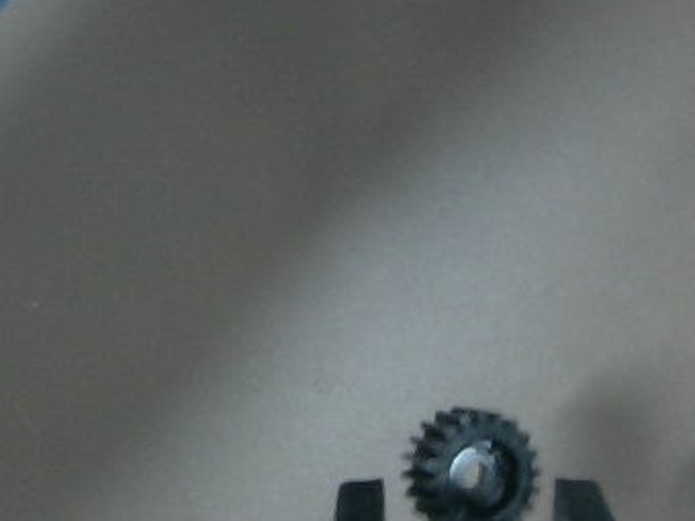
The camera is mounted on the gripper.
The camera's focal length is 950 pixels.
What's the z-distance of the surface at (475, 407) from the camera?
20.9 cm
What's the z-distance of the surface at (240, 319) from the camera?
22.7 cm
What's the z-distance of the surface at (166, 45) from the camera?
23.0 cm
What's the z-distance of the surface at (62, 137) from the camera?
24.1 cm
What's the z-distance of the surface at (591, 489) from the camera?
15.2 cm
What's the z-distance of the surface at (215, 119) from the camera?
22.7 cm
